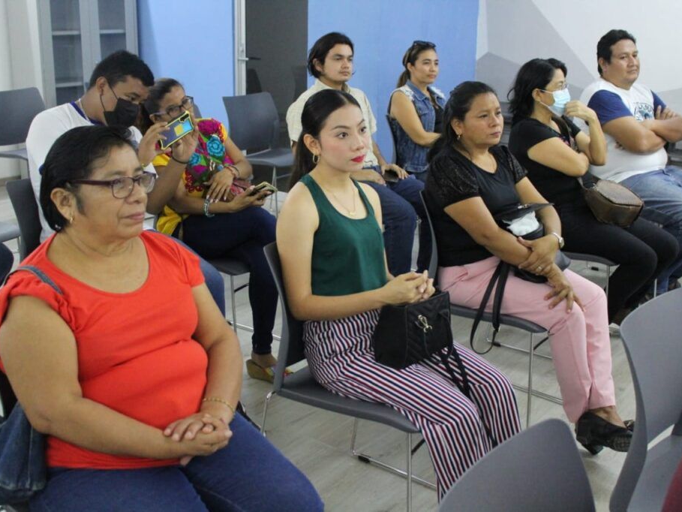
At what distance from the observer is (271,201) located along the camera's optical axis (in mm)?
5515

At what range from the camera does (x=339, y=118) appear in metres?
2.36

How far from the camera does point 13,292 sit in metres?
1.52

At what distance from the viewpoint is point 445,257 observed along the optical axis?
280 centimetres

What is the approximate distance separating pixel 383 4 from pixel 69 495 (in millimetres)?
4347

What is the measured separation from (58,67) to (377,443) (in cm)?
457

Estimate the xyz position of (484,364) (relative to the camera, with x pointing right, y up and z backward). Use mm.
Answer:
(415, -314, -2218)

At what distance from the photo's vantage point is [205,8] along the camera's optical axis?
18.7 feet

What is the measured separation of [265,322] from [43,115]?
43.7 inches

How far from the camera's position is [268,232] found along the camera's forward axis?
3.05 m

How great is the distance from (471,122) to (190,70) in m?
3.65

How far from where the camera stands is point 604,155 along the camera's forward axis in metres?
3.77

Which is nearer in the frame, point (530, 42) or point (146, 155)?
point (146, 155)

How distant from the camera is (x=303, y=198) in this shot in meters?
2.21

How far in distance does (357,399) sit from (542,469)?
91 centimetres

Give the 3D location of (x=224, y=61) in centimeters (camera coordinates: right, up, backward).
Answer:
(-86, 145, -574)

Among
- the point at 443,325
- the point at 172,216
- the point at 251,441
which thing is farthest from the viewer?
the point at 172,216

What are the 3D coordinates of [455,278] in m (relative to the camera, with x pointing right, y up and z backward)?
(0.41, -0.08, -2.77)

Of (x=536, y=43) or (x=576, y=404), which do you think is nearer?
(x=576, y=404)

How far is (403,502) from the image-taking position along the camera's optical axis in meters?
2.36

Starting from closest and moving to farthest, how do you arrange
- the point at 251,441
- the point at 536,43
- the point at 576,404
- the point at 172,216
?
the point at 251,441 → the point at 576,404 → the point at 172,216 → the point at 536,43

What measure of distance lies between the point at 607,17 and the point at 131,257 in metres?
4.70

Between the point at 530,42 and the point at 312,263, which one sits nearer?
the point at 312,263
